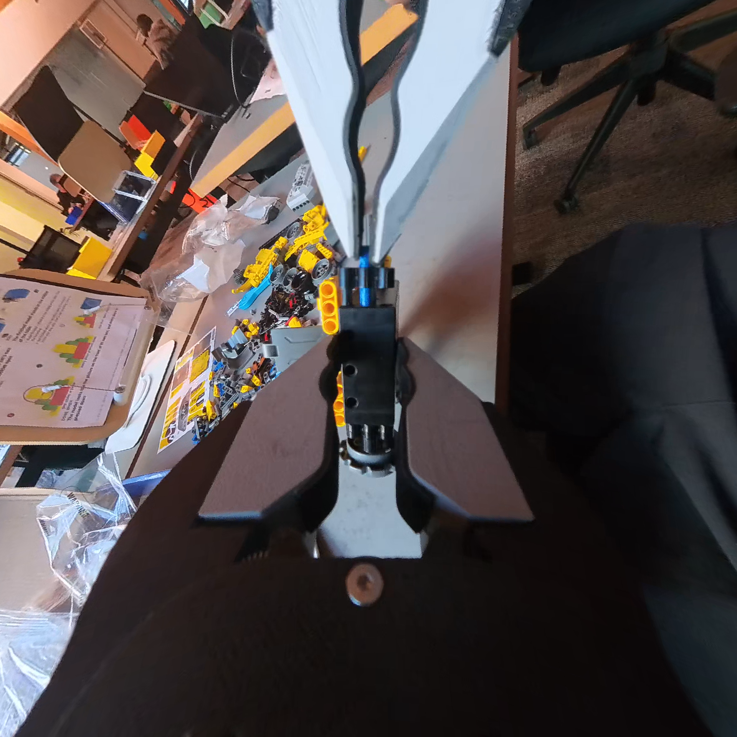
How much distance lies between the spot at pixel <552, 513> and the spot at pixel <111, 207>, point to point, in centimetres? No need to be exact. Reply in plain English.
The vector from the spot at pixel <552, 513> to the spot at pixel <111, 207> has a length of 233 centimetres.
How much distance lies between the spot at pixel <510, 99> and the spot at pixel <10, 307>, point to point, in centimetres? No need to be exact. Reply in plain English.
The vector from the spot at pixel <510, 99> to the spot at pixel <10, 307> has a length of 78 centimetres.
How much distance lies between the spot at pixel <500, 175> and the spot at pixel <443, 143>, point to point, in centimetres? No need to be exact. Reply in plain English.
The vector from the spot at pixel <500, 175> to the spot at pixel <443, 143> has a length of 25 centimetres.
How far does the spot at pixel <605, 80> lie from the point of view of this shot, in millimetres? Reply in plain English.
The spot at pixel <605, 80> appears at a camera distance of 892 millimetres.
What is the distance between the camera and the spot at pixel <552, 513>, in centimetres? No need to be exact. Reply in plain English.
The camera sees the spot at pixel <552, 513> at a depth of 6 centimetres.
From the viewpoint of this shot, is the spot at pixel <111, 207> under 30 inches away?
nope
